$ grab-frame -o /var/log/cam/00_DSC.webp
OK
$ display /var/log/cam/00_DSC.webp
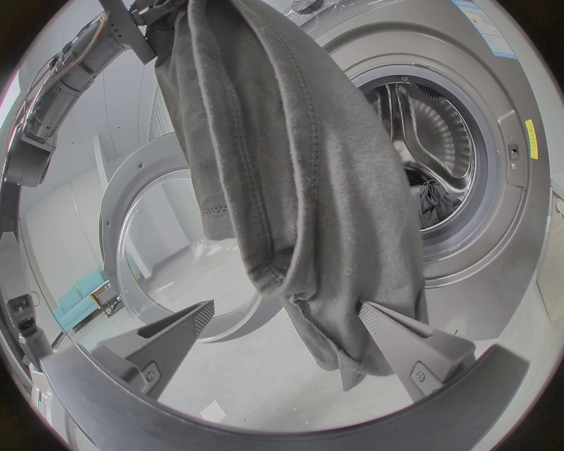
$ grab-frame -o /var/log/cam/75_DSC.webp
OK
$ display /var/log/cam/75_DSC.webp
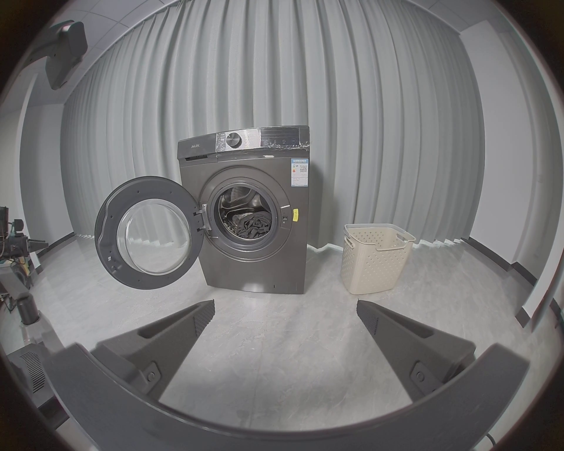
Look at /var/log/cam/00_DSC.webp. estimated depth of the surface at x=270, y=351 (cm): 46
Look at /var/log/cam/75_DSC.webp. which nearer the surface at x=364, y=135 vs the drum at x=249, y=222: drum at x=249, y=222
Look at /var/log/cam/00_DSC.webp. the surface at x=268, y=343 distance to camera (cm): 50
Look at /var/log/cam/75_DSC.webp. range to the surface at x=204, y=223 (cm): 70
